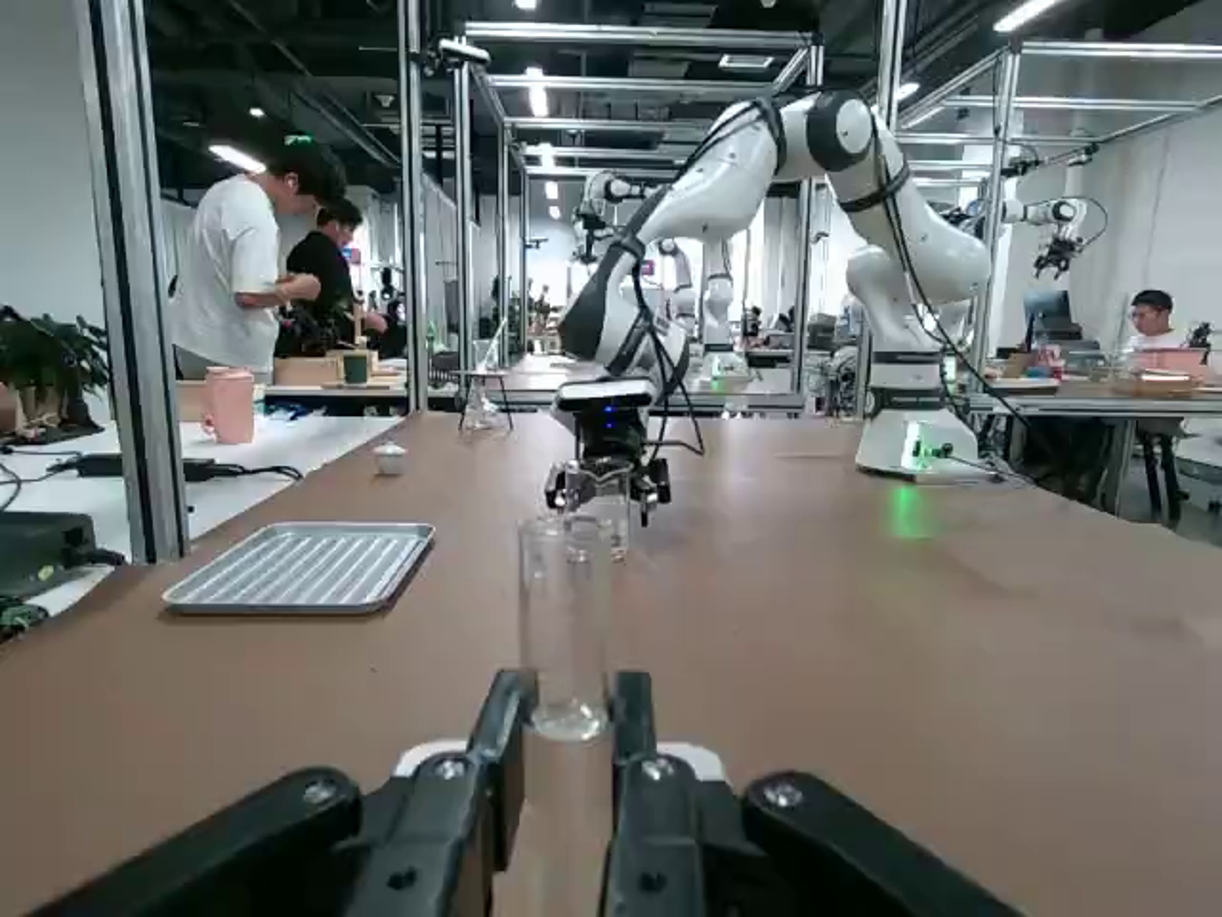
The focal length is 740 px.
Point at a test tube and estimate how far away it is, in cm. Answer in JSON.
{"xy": [562, 549], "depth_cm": 13.8}
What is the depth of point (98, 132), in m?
0.652
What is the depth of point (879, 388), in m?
1.271
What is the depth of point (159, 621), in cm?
61.2
